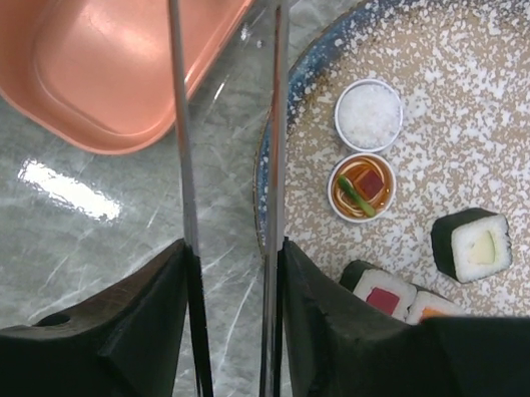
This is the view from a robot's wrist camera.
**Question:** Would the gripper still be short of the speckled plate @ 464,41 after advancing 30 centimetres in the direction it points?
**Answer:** nope

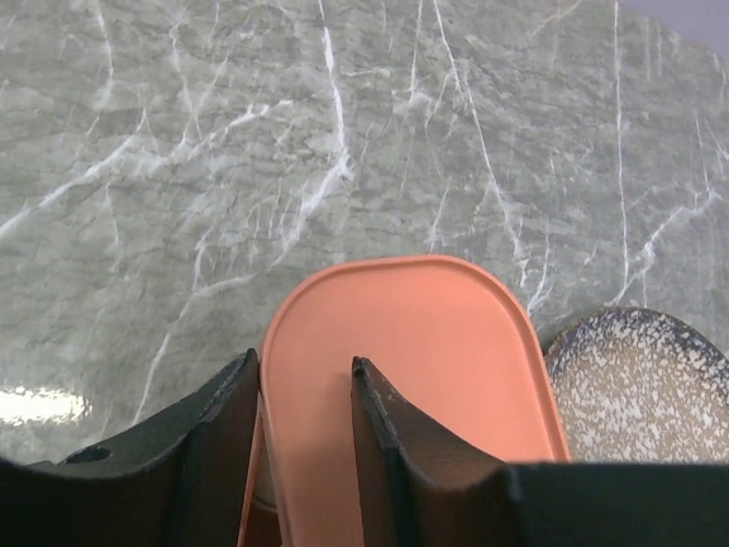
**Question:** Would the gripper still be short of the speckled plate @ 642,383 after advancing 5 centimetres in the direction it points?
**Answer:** yep

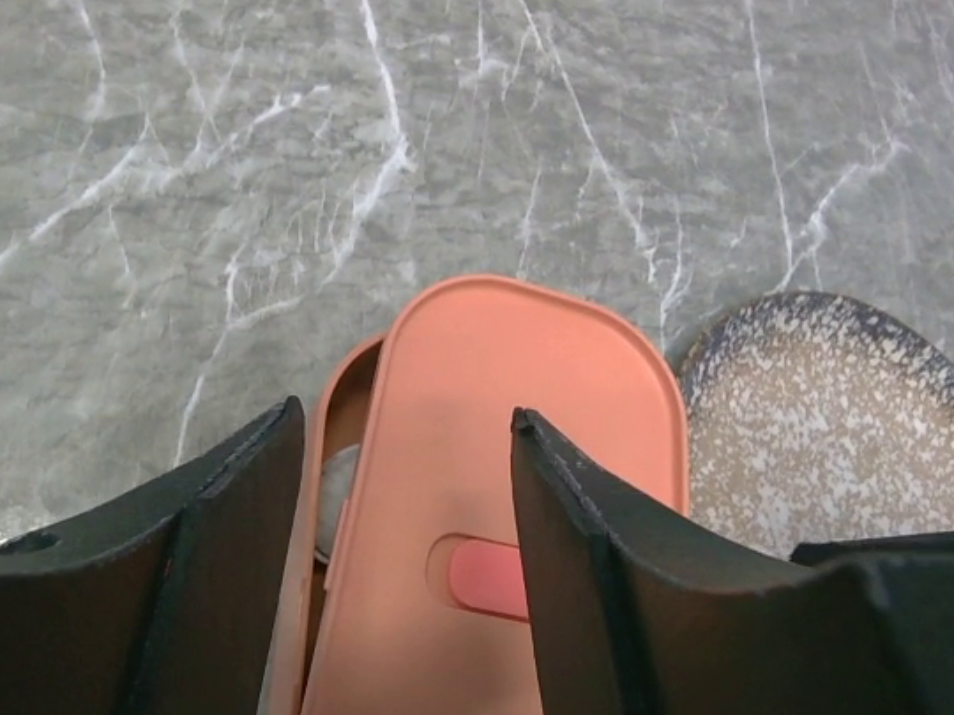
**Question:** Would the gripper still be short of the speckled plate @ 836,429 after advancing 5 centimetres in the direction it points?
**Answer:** yep

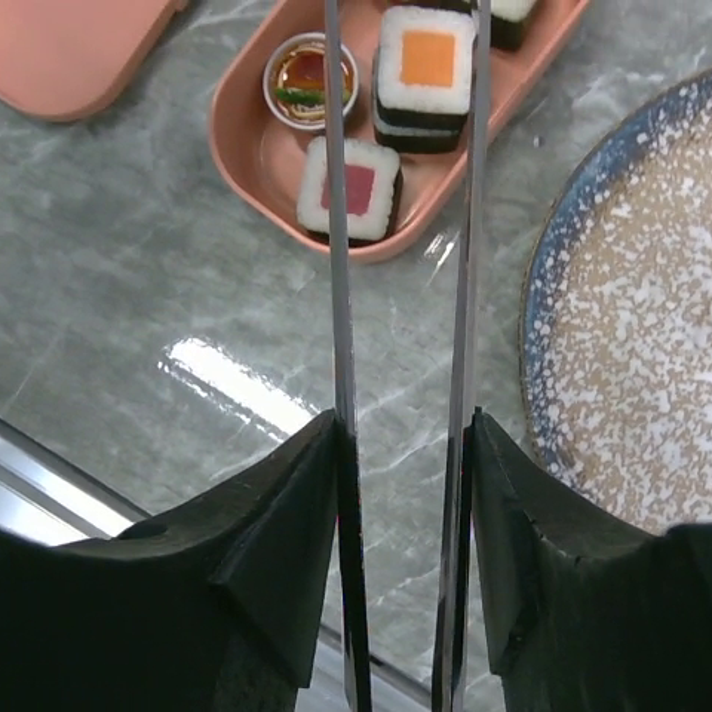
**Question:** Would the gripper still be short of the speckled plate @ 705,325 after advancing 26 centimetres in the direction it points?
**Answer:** nope

